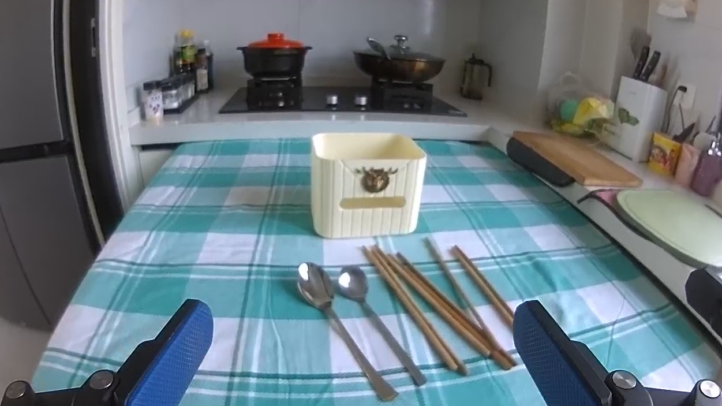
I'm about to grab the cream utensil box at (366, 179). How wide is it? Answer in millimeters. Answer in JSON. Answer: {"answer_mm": 158}
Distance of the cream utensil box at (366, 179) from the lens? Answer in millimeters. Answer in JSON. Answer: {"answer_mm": 483}
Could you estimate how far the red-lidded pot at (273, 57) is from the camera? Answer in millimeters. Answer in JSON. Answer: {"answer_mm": 1006}
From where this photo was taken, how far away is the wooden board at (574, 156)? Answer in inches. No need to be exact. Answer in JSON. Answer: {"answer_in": 29}
